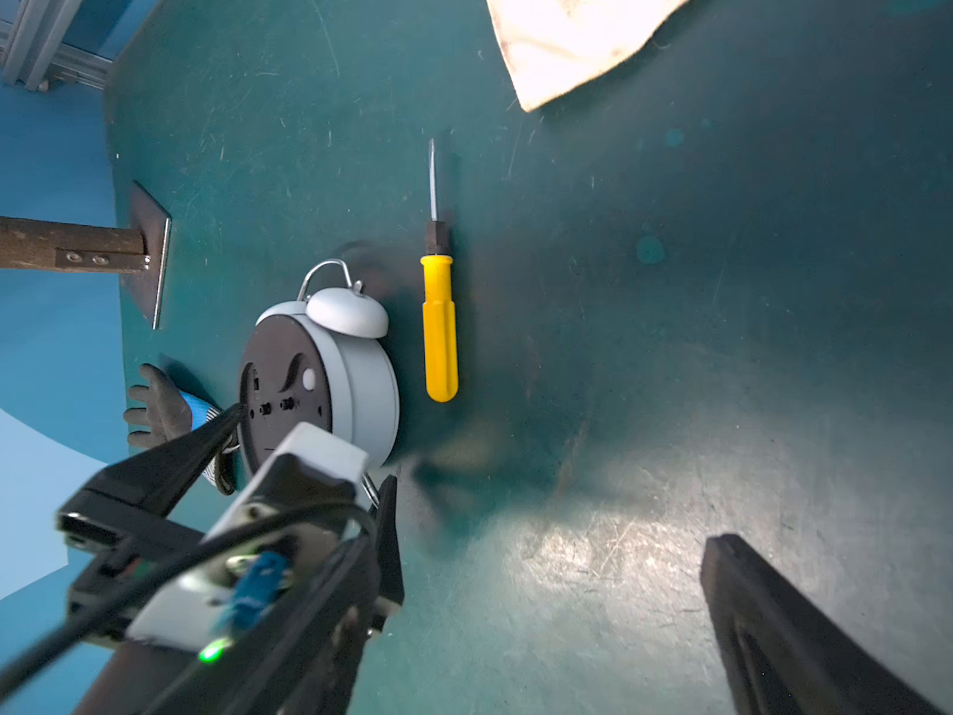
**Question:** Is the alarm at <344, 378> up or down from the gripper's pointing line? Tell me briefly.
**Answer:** Go down.

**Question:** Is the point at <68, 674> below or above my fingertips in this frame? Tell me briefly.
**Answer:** In the frame, the point at <68, 674> is below the fingertips.

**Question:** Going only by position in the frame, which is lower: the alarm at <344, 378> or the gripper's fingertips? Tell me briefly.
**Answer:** In the frame, the gripper's fingertips appear lower than the alarm at <344, 378>.

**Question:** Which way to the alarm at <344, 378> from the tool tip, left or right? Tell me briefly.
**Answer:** Left!

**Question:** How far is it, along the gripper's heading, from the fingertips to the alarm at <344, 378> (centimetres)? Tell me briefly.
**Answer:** The alarm at <344, 378> is 13.8 cm ahead.

